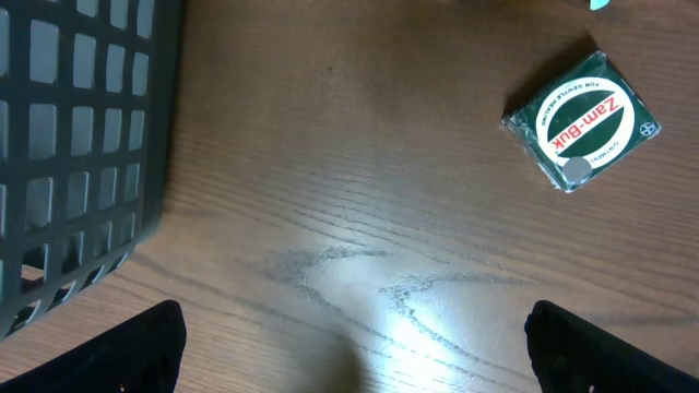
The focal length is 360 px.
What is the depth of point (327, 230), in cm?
28.1
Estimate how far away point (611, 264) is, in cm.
24.9
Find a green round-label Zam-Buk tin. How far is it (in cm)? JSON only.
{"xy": [585, 120], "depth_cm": 21.4}
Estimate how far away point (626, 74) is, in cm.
22.8
